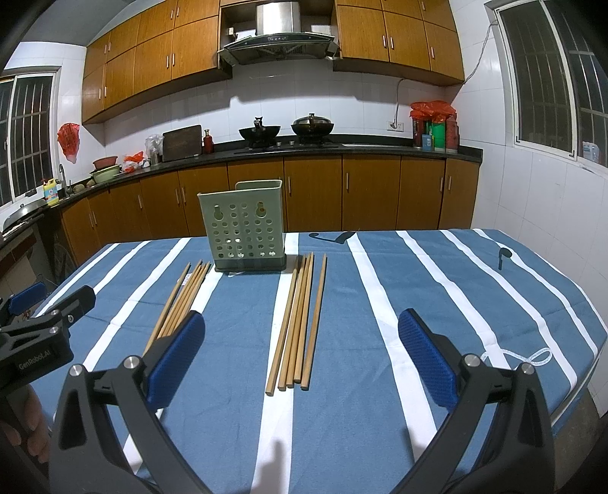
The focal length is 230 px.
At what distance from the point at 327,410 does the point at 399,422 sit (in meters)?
0.07

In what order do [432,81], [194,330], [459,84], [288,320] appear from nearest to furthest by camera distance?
[194,330] < [288,320] < [459,84] < [432,81]

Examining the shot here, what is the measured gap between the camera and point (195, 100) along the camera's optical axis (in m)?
1.67

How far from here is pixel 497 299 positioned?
0.902ft

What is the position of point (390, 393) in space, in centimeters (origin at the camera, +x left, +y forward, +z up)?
(-8.5, 18.2, -14.1)

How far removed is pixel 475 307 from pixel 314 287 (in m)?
0.26

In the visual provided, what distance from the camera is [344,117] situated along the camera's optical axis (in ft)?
5.86

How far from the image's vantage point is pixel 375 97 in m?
1.70

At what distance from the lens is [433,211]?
158.0 cm

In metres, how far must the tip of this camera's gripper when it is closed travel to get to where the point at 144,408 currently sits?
0.10

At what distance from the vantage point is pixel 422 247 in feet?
1.51

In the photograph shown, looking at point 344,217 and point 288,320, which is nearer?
point 288,320

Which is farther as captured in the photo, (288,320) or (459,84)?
(459,84)

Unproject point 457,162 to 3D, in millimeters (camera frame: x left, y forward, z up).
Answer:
(-1178, 1397, 645)

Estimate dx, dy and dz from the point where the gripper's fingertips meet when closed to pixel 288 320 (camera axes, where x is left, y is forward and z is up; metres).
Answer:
(0.018, 0.160, -0.057)

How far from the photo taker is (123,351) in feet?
0.72

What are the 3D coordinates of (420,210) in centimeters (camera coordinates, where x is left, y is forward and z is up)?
(-88.5, 157.7, 27.9)

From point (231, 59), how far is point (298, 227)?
1.52 metres

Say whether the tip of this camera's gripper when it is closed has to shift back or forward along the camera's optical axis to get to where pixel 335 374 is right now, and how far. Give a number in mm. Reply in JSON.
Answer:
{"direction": "forward", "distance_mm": 81}

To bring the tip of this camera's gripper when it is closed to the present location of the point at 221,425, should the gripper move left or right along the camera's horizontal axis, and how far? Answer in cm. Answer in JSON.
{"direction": "left", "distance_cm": 7.5}

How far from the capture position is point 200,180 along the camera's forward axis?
57.37 inches

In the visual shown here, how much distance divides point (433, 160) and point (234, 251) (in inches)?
63.11

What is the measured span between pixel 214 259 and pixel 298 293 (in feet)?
0.55

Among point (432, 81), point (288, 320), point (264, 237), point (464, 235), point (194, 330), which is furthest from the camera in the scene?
point (432, 81)

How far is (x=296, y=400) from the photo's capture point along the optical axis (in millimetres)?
185

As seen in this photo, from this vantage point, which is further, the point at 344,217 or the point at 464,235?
the point at 344,217

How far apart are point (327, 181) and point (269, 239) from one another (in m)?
1.21
